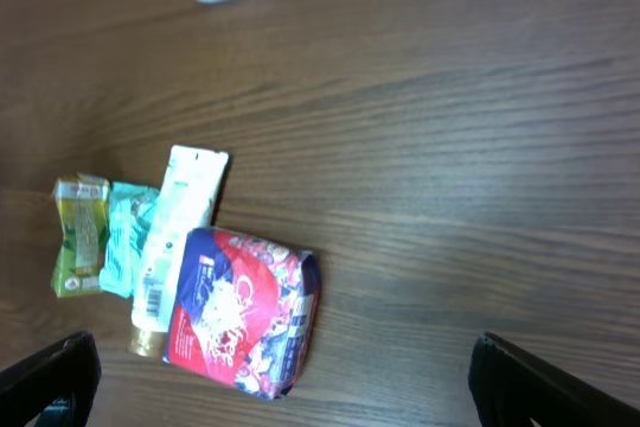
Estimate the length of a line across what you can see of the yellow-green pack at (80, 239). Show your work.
Physical size ≈ 13.3 cm
Endpoints: (80, 295), (81, 175)
Size in pixels = √((81 - 80)² + (295 - 175)²) = 120 px
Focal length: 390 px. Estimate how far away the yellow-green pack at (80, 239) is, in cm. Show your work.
Depth = focal length × physical size / size in pixels = 390 × 13.3 / 120 = 43.2 cm
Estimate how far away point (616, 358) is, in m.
0.26
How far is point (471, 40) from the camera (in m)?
0.30
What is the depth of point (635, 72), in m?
0.26
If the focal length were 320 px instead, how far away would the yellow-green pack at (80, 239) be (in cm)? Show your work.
Depth = focal length × physical size / size in pixels = 320 × 13.3 / 120 = 35.5 cm
